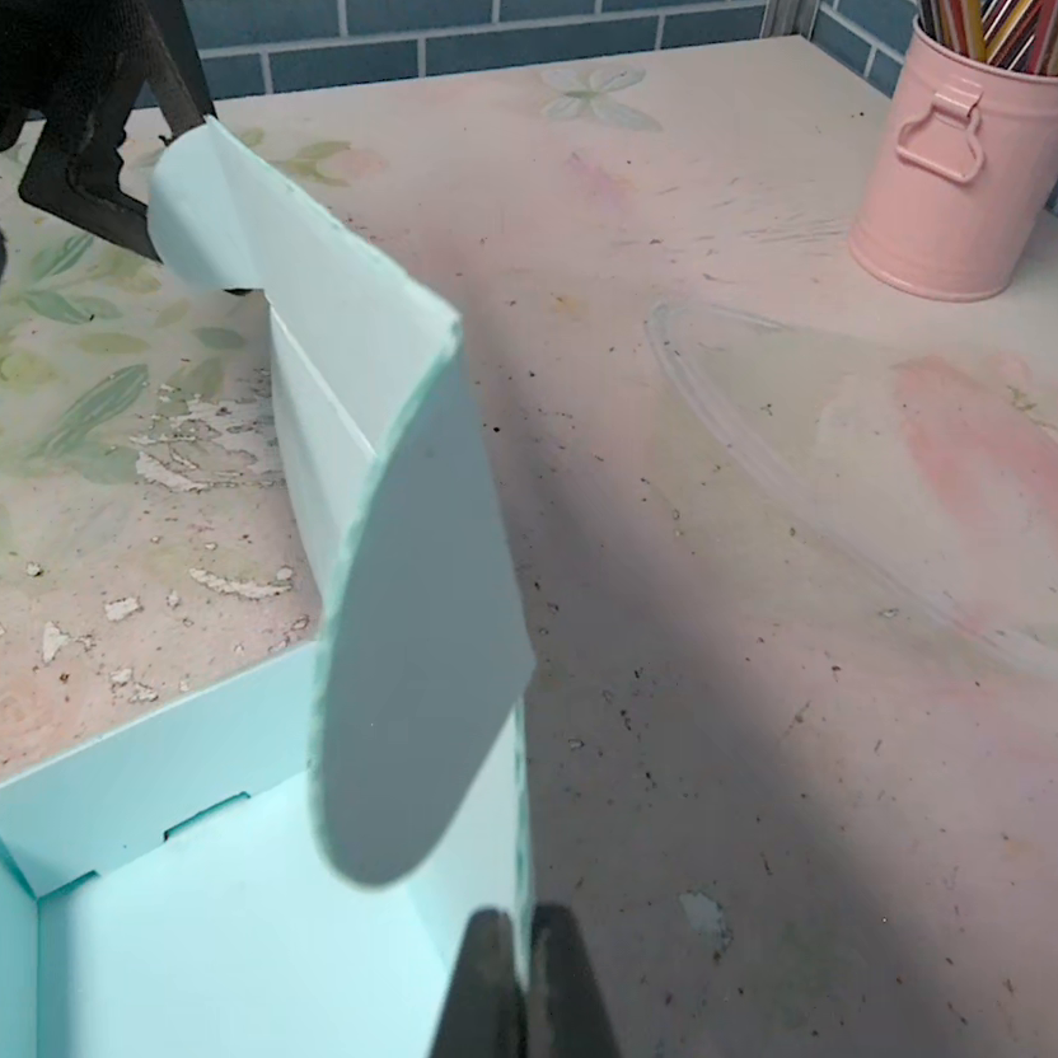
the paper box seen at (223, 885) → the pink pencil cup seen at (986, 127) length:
0.445 m
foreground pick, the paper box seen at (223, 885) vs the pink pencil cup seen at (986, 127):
the paper box
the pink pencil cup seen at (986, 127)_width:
0.084 m
